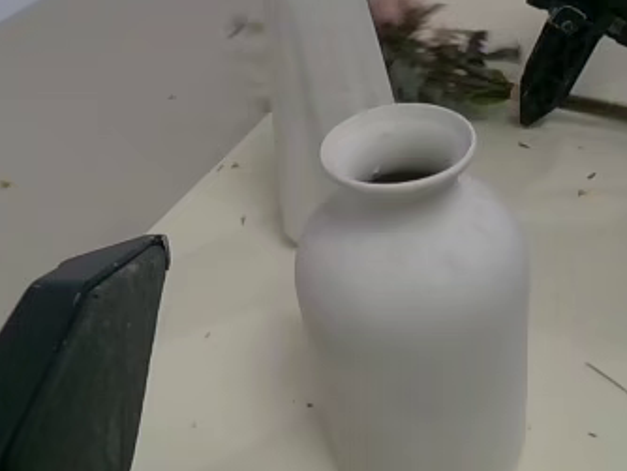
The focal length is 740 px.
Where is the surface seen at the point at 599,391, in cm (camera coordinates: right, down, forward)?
(11.6, 6.3, 29.8)

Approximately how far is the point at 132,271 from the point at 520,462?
232 mm

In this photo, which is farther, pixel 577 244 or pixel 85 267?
pixel 577 244

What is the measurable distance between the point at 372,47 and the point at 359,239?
5.94 inches

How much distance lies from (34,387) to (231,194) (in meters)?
0.388

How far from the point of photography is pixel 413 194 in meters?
0.205

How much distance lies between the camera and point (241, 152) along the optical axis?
19.12 inches

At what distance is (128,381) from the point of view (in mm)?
87

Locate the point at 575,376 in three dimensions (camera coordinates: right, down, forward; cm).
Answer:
(10.9, 5.9, 30.6)

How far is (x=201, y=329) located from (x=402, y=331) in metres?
0.169

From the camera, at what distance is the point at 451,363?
0.732 ft

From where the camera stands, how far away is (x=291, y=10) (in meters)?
0.319

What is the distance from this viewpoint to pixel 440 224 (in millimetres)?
213

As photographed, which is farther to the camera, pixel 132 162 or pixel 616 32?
pixel 132 162

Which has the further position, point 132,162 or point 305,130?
point 132,162

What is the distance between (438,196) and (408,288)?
0.091ft

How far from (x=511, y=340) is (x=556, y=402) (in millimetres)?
81

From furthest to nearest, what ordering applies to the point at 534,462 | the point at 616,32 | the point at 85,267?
the point at 616,32, the point at 534,462, the point at 85,267

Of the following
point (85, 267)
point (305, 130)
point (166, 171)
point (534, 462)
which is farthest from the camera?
point (166, 171)

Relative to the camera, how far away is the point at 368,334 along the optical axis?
221 mm

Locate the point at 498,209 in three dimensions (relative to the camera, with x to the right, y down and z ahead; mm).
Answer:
(57, -8, 227)

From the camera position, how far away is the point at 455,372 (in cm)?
22.6

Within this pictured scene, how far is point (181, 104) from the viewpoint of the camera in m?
0.552
